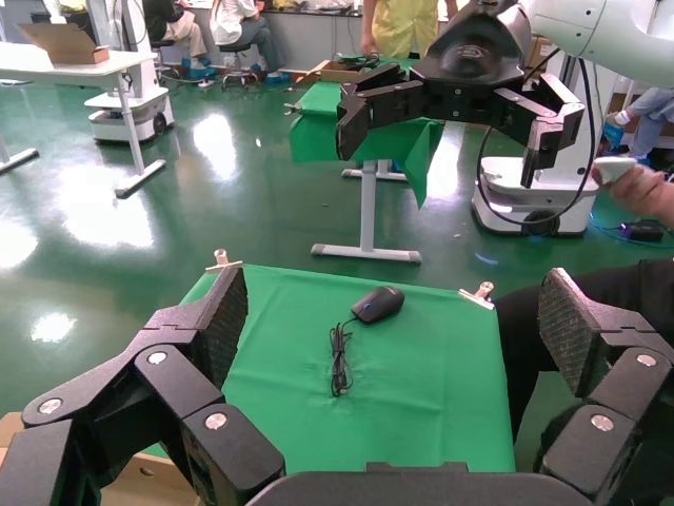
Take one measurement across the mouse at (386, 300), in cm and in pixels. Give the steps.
Physical size ≈ 10.0 cm
Endpoints: (355, 316), (403, 292)
Size in pixels = √((403 - 355)² + (316 - 292)²) = 54 px
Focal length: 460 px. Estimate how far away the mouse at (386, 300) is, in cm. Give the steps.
Depth = focal length · physical size / size in pixels = 460 · 10.0 / 54 = 85.2 cm
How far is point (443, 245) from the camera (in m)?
2.35
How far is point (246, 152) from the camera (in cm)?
329.0
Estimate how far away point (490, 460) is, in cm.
60.5
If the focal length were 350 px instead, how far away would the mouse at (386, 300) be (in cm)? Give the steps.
Depth = focal length · physical size / size in pixels = 350 · 10.0 / 54 = 64.8 cm
